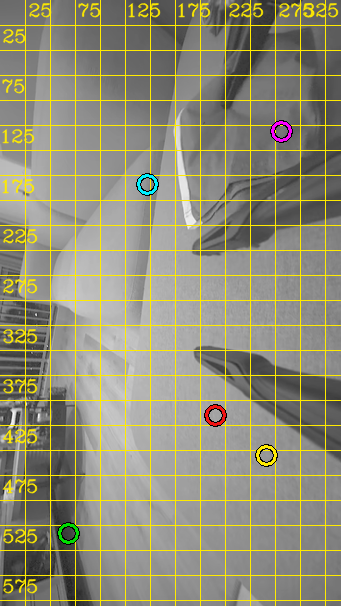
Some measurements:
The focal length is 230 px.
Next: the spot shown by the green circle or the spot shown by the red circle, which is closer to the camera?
the spot shown by the red circle

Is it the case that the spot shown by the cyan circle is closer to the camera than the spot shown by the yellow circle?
no

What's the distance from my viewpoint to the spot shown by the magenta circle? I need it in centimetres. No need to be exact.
20 cm

